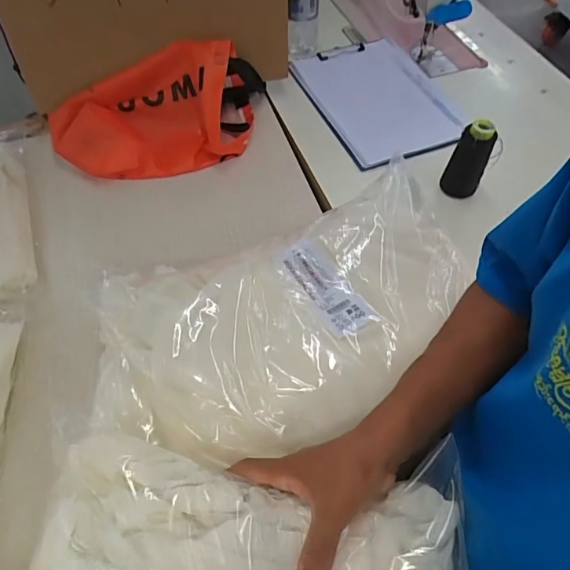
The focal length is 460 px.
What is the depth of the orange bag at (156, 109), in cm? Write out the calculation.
Endpoints: (76, 167), (256, 71)
Real size ≈ 30.9 cm
Size in the image = √((256 - 76)² + (167 - 71)²) = 204 px
Distance from the camera = focal length · real size / size in the image = 460 · 30.9 / 204 = 69.7 cm
